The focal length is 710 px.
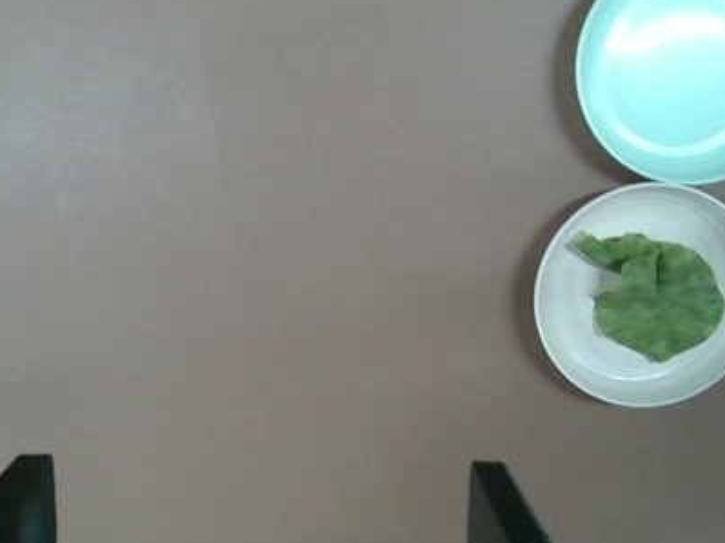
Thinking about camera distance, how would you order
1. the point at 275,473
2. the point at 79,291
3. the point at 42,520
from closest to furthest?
1. the point at 42,520
2. the point at 79,291
3. the point at 275,473

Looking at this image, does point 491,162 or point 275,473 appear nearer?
point 491,162

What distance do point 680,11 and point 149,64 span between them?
452mm

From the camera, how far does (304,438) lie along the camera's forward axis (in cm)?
66.0

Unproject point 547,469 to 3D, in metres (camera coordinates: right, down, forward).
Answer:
(0.171, 0.183, 0.680)

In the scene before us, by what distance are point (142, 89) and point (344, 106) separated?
0.175m

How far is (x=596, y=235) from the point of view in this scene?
635 millimetres

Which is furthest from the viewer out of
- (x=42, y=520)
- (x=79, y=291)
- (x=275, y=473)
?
(x=275, y=473)

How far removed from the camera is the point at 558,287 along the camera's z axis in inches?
25.14

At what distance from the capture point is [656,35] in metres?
0.602

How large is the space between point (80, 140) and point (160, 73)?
92 mm

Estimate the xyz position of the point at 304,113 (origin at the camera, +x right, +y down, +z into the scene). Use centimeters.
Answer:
(-5.1, -13.7, 60.1)

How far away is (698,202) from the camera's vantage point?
623 mm

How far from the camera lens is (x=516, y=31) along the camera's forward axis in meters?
0.599

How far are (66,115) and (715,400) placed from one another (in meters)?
0.638

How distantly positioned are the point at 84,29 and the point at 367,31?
243mm

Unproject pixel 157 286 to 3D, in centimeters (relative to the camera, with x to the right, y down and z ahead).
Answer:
(-18.5, 1.3, 62.3)

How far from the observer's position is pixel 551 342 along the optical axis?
25.12 inches

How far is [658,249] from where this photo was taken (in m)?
0.635

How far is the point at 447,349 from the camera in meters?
0.651

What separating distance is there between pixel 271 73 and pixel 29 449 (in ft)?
1.359

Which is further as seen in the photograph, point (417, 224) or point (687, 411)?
point (687, 411)
